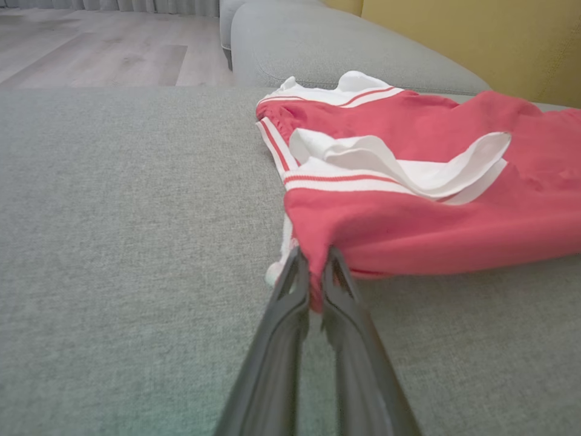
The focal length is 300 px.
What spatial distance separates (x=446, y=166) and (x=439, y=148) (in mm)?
71

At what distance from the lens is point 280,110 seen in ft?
0.785

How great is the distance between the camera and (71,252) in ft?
0.460

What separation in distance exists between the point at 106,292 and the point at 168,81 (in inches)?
60.86

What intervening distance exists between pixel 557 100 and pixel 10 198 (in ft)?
2.867

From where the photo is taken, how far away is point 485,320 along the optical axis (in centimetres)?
12.7

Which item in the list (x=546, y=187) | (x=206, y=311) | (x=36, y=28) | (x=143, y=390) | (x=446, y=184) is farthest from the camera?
(x=36, y=28)

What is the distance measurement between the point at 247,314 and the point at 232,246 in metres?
0.038

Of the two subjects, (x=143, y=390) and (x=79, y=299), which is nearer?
(x=143, y=390)

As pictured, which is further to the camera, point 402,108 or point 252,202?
point 402,108

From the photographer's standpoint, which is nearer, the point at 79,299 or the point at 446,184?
the point at 79,299

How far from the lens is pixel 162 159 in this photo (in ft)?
0.657

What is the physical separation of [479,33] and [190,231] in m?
0.908

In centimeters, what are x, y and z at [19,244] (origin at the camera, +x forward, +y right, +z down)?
(14.2, -12.6, 1.2)

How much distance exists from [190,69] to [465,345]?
1790 millimetres

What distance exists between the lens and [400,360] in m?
0.113

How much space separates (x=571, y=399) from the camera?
0.105 meters

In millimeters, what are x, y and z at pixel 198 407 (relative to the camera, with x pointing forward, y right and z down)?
(99, -31, 64)

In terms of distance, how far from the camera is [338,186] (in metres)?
0.120

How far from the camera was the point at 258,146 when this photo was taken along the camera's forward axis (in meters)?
0.219

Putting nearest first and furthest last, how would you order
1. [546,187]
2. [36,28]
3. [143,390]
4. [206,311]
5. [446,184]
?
[143,390], [206,311], [446,184], [546,187], [36,28]

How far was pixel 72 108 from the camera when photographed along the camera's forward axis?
0.266 meters

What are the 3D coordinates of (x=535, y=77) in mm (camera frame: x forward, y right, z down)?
(590, 525, -304)
